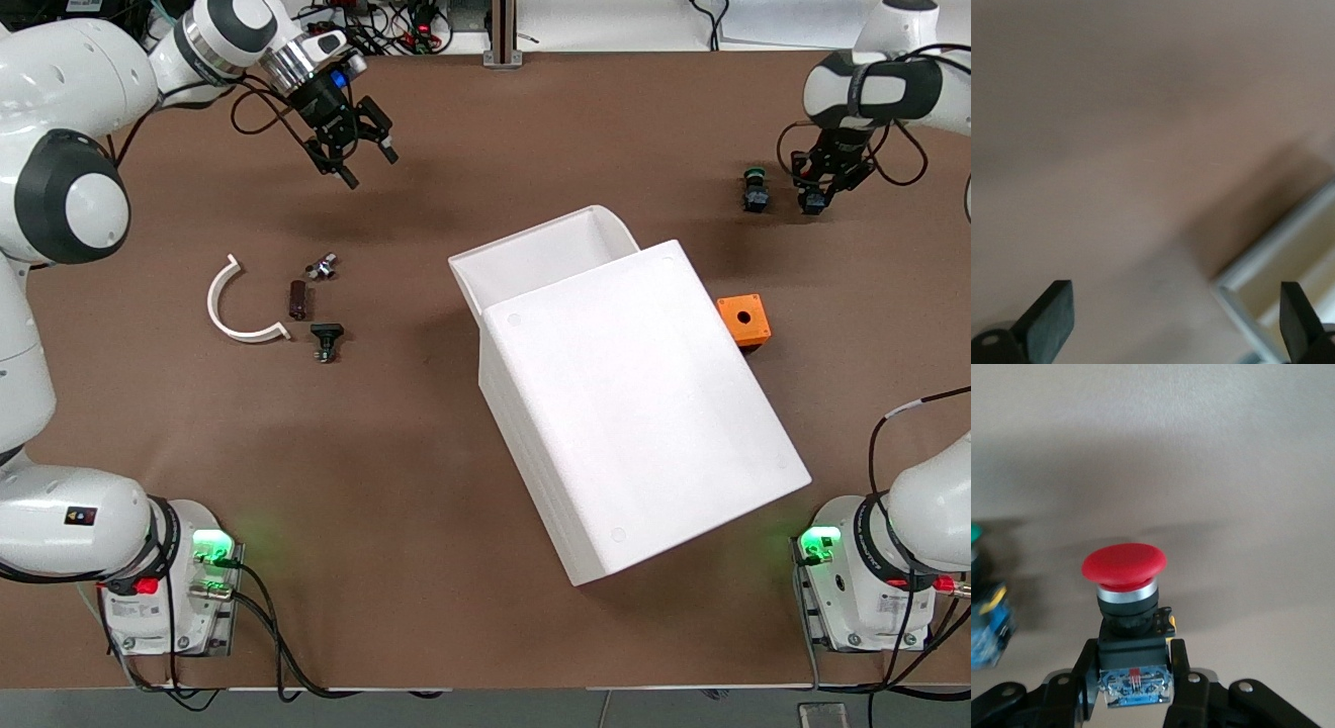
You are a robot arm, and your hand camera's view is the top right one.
What distance along the pointing axis separates the jaws from the drawer located at (1332, 246)?
Answer: 37.8 centimeters
Lateral shift needed to align the end effector with the drawer located at (1332, 246)?
Answer: 21.9 centimeters to the right
